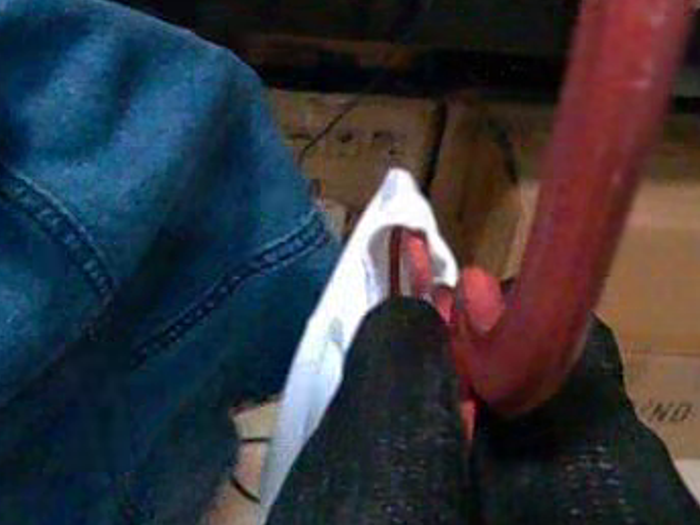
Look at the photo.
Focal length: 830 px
line length the surface at 440,178 to the surface at 405,387 - 103 cm
extra camera distance the surface at 253,137 compared to the surface at 405,387 - 24 cm
deeper object, the surface at 440,178 vs the surface at 399,363 - The surface at 440,178
the surface at 125,145 observed depth - 25 cm
